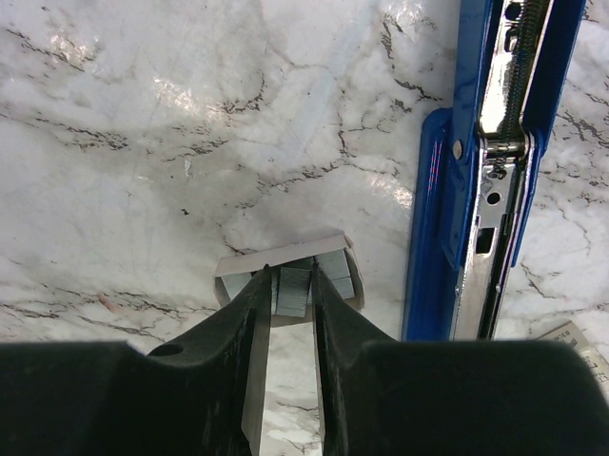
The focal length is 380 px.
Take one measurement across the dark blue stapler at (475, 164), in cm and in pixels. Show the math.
True size ≈ 3.7 cm
Endpoints: (421, 150), (535, 181)
Apparent size = √((535 - 421)² + (181 - 150)²) = 118 px
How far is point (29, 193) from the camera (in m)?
0.14
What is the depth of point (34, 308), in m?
0.17
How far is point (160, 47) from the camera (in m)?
0.12
